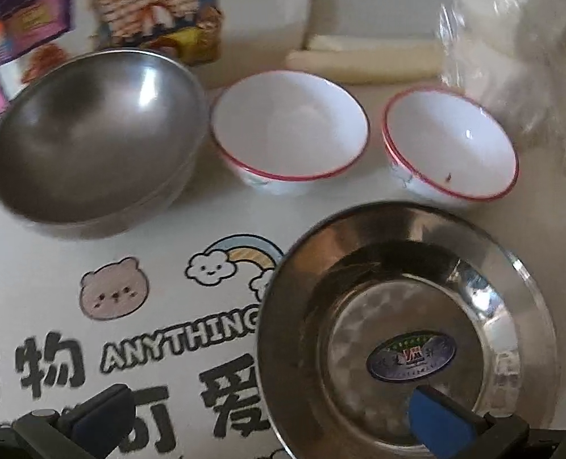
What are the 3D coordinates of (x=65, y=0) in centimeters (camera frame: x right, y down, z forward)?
(-12.5, -14.0, 20.0)

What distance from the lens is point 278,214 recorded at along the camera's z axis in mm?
249

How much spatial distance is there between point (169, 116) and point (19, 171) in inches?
3.62

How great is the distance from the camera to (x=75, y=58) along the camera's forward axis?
229 mm

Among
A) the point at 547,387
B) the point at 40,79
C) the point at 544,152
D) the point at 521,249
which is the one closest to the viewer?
the point at 547,387

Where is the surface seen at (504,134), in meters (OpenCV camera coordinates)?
(0.146, -0.067, 0.249)

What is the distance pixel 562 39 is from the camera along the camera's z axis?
0.690 ft

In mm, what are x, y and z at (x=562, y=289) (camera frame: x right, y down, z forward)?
(187, 33, 237)

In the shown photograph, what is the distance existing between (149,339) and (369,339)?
11.5 cm

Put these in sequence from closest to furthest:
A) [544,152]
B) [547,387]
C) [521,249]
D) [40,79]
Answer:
[547,387] < [40,79] < [521,249] < [544,152]

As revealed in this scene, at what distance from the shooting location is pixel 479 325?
0.724ft

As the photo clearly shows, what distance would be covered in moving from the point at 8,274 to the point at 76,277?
0.158 ft

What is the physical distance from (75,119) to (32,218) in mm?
81

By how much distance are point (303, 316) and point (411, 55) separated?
22.5cm

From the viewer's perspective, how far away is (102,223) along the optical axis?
0.601 ft

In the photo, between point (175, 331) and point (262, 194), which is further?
point (262, 194)

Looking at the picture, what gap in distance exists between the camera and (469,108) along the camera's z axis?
0.262 metres

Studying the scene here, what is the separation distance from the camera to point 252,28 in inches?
10.62

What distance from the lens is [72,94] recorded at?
227 mm

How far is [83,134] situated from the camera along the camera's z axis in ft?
0.755

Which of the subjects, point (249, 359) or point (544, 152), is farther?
point (544, 152)

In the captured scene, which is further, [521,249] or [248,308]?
[521,249]

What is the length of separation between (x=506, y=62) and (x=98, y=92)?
25.6cm
